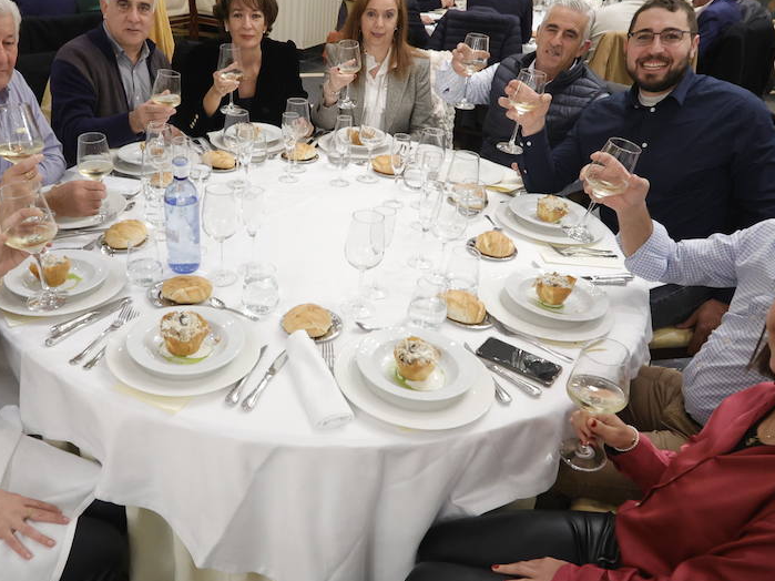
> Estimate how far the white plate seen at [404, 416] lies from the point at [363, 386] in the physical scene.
My estimate is 9.4 cm.
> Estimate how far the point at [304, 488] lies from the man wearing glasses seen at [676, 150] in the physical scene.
My estimate is 173.8 cm.
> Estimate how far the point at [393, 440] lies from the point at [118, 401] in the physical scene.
My estimate is 46.6 cm.
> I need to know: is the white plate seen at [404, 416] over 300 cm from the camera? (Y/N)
N
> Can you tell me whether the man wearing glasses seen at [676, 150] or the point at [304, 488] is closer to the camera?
The point at [304, 488] is nearer.
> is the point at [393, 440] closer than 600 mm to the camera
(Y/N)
N
